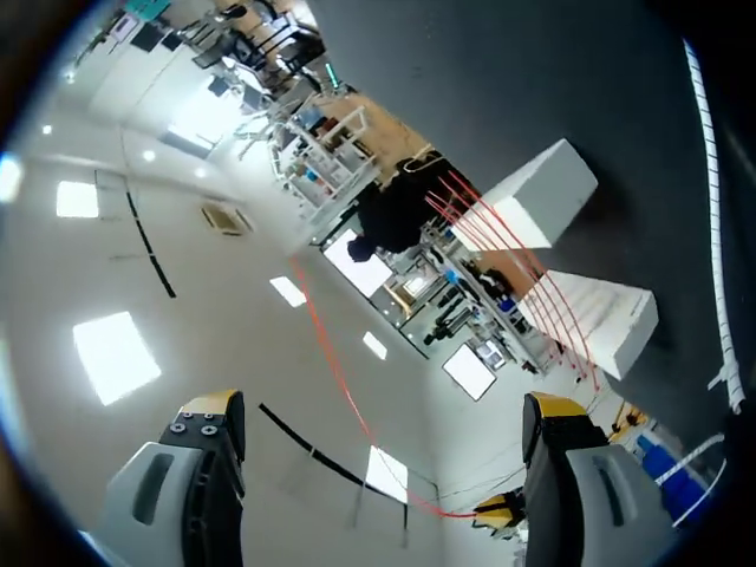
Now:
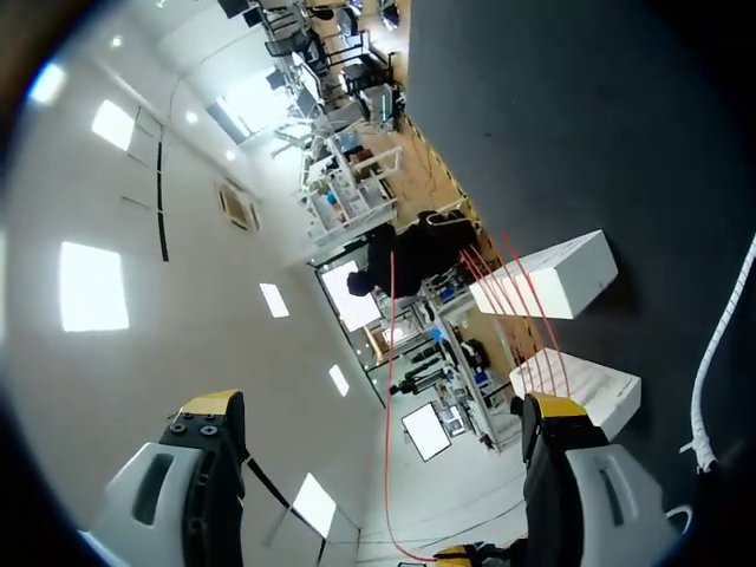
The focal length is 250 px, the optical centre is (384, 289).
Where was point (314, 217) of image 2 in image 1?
[301, 200]
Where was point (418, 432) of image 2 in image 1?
[462, 375]
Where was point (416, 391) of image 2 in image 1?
[450, 334]
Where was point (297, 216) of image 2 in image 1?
[284, 204]
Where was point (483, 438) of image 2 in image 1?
[525, 365]
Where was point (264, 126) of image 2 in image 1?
[222, 134]
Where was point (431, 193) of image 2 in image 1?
[406, 140]
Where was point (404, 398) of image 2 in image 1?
[441, 344]
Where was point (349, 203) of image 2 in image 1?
[330, 175]
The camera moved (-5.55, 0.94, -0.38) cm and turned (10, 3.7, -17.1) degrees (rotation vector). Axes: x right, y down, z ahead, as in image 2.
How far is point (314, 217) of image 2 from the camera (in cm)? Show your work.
In image 1: (301, 200)
Lens distortion: too large to triangulate
Depth ~ 468.5 cm
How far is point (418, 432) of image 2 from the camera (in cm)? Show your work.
In image 1: (462, 375)
Lens distortion: too large to triangulate
Depth ~ 226.0 cm
